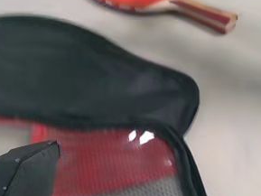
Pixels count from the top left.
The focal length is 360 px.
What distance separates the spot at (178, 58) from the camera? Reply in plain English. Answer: Looks like 43.0 centimetres.
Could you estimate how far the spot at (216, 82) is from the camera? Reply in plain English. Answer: Around 39.1 centimetres.
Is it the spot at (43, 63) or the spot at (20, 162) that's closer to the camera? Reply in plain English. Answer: It looks like the spot at (20, 162) is nearer.
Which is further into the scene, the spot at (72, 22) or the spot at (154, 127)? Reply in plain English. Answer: The spot at (72, 22) lies farther out.
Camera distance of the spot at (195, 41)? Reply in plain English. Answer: Somewhere near 46.6 centimetres.
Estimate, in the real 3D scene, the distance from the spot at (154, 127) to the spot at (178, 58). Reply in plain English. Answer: Close to 15.5 centimetres.
